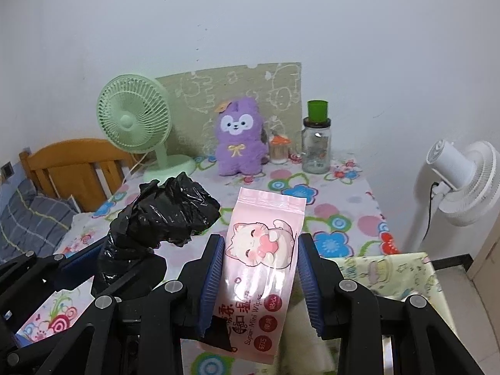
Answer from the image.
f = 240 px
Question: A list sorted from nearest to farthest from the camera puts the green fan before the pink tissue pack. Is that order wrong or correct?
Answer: wrong

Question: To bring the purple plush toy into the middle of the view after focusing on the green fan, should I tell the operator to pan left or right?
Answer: right

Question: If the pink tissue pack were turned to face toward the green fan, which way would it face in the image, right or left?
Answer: left

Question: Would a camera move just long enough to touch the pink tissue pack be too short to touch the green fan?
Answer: yes

